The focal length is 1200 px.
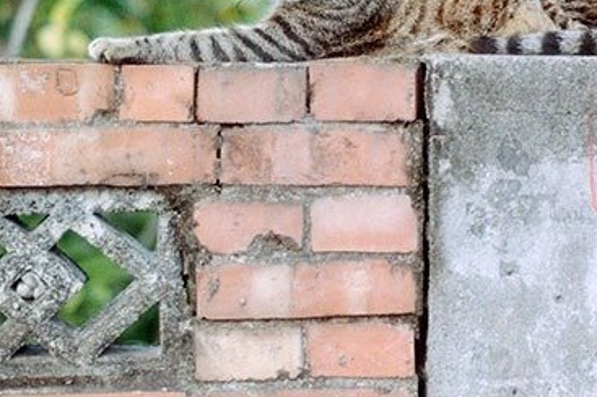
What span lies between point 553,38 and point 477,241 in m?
0.49

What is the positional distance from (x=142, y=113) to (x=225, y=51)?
1.94 ft

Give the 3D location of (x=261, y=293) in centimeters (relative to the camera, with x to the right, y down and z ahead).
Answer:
(-7, 18, 226)

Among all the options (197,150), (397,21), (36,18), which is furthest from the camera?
(36,18)

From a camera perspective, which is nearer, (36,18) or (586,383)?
(586,383)

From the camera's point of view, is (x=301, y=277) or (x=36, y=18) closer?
(x=301, y=277)

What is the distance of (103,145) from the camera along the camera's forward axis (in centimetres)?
224

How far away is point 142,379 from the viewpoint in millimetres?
2297

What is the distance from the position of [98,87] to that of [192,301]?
0.44 metres

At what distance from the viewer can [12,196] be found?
228 cm

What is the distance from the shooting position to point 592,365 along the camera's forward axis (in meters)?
2.29

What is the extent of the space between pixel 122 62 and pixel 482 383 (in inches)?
35.7

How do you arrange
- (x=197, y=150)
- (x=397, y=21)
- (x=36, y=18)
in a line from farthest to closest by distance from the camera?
(x=36, y=18)
(x=397, y=21)
(x=197, y=150)

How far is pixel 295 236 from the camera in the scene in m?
2.26

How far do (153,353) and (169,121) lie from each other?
45 cm

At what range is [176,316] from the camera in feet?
7.51

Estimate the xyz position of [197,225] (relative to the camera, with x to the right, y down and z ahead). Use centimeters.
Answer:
(-19, 5, 226)

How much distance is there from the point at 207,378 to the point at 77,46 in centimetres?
469

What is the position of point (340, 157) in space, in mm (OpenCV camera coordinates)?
(79, -78, 2246)

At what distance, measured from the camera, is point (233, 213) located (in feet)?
7.39

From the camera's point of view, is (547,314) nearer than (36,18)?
Yes

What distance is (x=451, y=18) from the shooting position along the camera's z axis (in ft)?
10.7

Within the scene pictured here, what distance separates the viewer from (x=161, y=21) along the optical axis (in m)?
7.93
